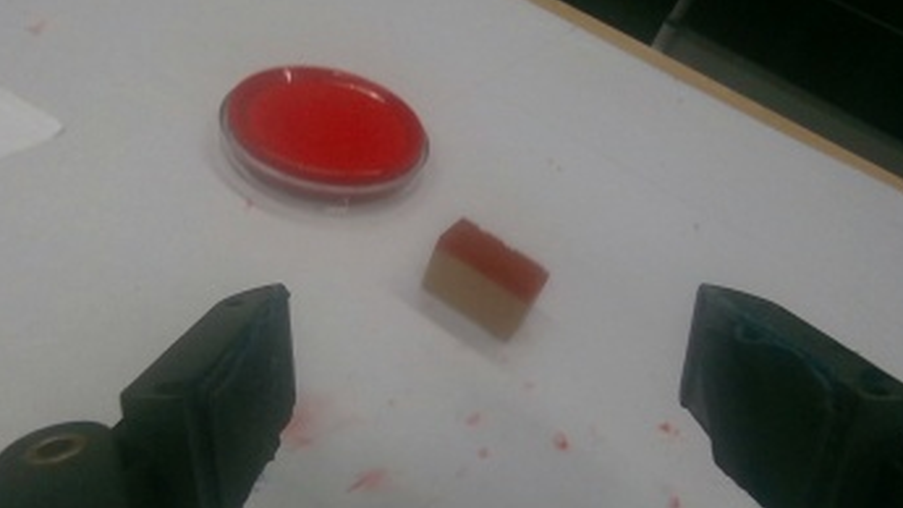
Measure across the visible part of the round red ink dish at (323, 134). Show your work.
Physical size ≈ 7.6 cm
Edge pixels: (224, 109), (424, 159)
Apparent size = √((424 - 224)² + (159 - 109)²) = 206 px
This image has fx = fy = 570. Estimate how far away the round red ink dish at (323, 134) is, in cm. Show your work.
Depth = focal length · physical size / apparent size = 570 · 7.6 / 206 = 21.0 cm
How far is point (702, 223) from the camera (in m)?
0.275
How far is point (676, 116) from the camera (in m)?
0.350
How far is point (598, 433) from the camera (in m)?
0.176
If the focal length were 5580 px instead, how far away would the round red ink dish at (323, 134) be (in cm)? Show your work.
Depth = focal length · physical size / apparent size = 5580 · 7.6 / 206 = 205.9 cm
